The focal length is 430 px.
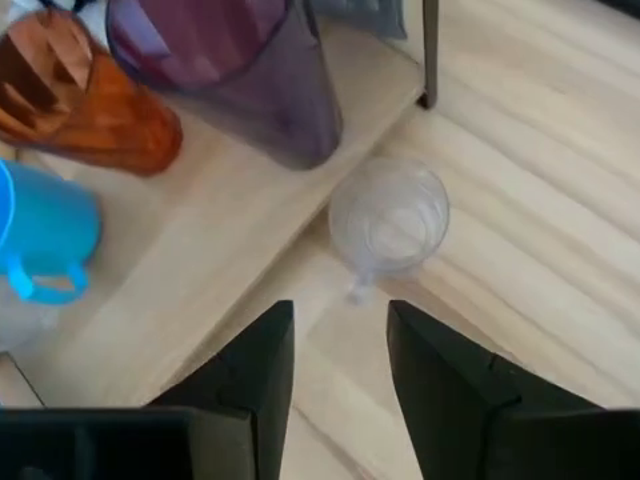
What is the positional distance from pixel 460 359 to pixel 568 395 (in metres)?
0.017

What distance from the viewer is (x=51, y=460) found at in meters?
0.034

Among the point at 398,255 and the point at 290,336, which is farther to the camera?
the point at 398,255

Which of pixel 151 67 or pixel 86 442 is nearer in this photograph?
pixel 86 442

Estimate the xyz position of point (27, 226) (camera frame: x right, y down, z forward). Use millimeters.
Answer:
(-203, -10, 289)

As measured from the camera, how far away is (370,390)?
1.105 feet

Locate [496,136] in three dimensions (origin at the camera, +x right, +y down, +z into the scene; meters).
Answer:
(0.138, -0.081, 0.340)

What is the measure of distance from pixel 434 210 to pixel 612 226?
0.408 ft

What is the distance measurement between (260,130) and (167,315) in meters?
0.184

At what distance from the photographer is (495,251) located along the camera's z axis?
1.078 feet

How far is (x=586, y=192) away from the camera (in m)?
0.319

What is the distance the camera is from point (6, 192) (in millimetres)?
316

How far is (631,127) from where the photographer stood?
1.044ft

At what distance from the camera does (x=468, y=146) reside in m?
0.344

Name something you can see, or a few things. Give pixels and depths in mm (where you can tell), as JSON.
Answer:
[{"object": "glass", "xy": [388, 226]}, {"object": "purple cup", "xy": [244, 67], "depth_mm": 171}]

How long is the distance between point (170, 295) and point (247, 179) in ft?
0.368

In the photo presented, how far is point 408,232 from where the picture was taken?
1.122 ft
